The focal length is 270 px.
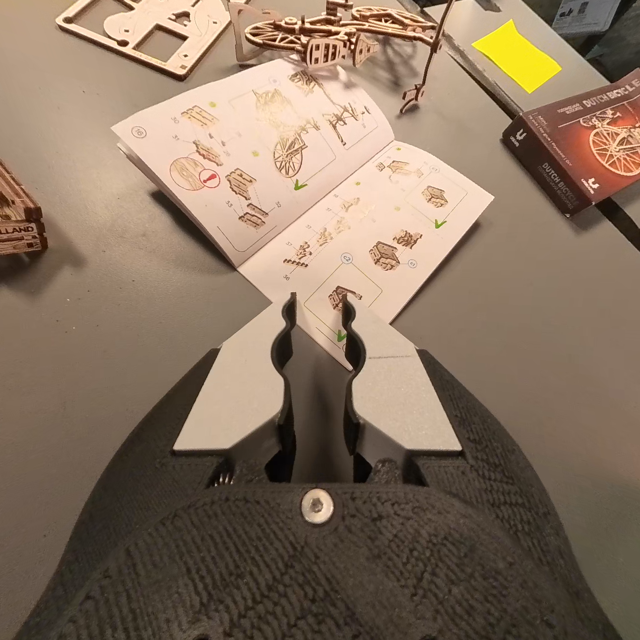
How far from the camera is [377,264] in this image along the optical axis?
0.554 ft

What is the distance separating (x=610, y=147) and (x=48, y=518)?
0.43 meters

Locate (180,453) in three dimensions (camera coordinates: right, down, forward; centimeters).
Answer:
(-3.3, 3.1, 6.3)

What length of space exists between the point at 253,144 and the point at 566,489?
0.892ft

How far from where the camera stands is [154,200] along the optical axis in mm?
159

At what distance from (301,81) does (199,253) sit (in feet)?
0.47

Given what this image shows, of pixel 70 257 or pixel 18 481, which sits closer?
pixel 18 481

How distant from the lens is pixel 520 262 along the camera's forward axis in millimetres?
196

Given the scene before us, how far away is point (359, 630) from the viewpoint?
37 millimetres

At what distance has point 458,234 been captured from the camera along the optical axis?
0.589 feet

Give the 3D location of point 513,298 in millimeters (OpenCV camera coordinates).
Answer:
(134, -15, 185)

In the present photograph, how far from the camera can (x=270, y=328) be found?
106mm

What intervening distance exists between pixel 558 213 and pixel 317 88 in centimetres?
21.3

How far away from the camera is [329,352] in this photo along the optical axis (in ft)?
0.49

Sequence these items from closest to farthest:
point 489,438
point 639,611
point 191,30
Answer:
point 489,438, point 639,611, point 191,30

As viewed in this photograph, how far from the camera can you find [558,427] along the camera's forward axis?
0.16 meters

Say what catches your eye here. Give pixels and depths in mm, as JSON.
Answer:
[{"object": "yellow sticky note", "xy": [516, 55], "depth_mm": 282}, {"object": "dark kit box", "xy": [581, 156], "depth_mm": 215}, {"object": "open instruction booklet", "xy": [277, 173], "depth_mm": 167}]

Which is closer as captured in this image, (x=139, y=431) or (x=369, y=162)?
(x=139, y=431)
